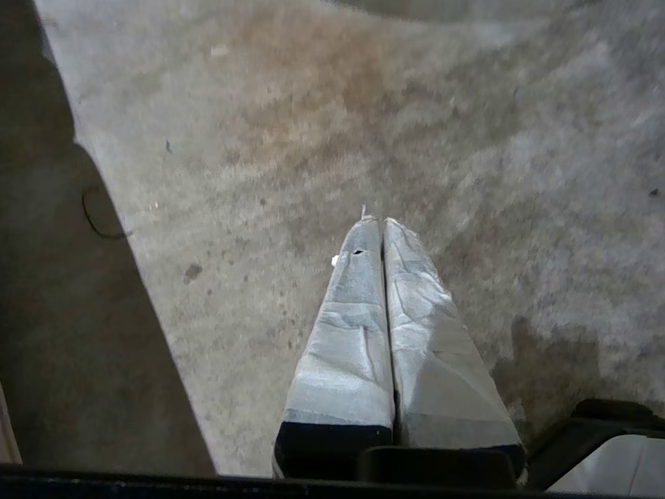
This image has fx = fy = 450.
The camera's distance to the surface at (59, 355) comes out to 615 mm.
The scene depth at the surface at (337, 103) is 677 mm.
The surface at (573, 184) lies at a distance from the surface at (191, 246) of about 564 mm.
